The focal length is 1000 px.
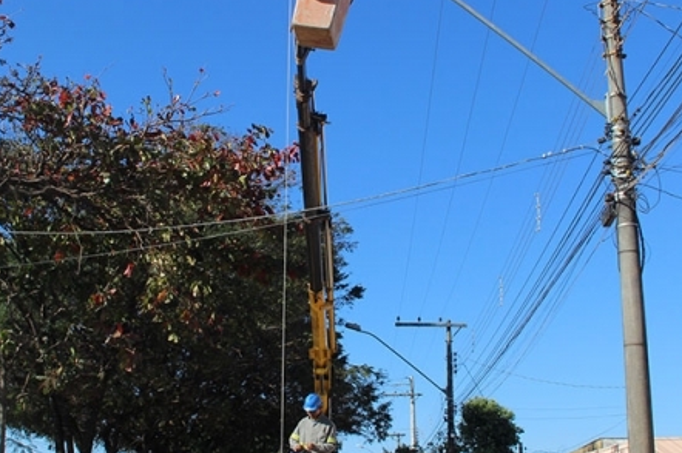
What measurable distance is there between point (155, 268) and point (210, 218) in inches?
47.7

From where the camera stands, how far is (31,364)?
1910cm

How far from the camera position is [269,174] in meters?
15.7

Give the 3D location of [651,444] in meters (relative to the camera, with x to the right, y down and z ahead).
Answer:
(3.05, 2.15, 9.88)

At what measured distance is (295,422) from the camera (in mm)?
28036

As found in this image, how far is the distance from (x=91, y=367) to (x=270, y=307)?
18.5 feet

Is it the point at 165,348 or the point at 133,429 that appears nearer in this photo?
the point at 165,348

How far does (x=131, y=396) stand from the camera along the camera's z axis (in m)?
23.0

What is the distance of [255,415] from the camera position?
1095 inches

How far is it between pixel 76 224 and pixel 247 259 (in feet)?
8.80

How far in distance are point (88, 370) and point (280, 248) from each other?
484cm

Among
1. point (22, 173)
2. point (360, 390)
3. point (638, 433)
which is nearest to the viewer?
point (638, 433)

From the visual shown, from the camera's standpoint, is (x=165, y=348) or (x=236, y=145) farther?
(x=165, y=348)

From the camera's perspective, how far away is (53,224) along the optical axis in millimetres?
15349

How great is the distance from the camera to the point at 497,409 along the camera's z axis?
4133 centimetres

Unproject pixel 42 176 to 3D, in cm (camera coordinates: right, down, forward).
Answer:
(-434, -73, 1441)

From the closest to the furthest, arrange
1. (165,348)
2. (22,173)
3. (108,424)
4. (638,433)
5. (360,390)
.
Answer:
1. (638,433)
2. (22,173)
3. (165,348)
4. (108,424)
5. (360,390)

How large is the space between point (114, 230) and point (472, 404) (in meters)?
28.8

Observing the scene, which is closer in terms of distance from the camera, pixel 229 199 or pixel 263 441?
pixel 229 199

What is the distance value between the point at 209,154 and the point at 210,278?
1928 mm

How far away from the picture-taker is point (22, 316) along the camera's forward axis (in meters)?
18.5

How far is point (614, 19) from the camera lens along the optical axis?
11.0 metres

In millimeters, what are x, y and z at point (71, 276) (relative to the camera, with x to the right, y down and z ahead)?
(-4414, 820, 16188)
